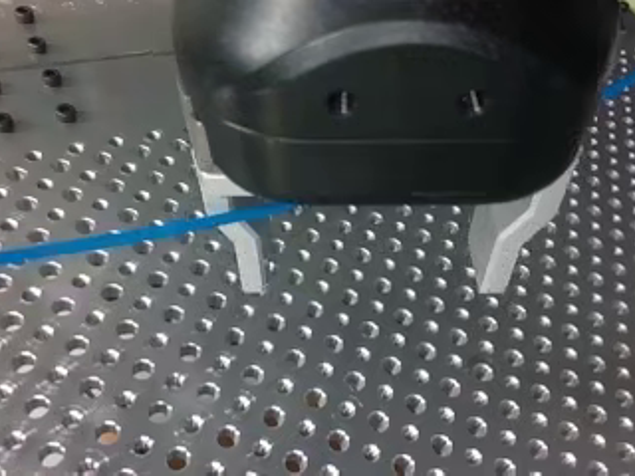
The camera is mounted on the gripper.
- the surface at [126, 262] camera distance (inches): 10.9
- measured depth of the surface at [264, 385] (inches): 9.9
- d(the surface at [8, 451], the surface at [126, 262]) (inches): 3.6
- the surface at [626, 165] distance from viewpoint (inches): 16.1
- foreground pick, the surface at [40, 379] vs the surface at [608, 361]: surface at [40, 379]
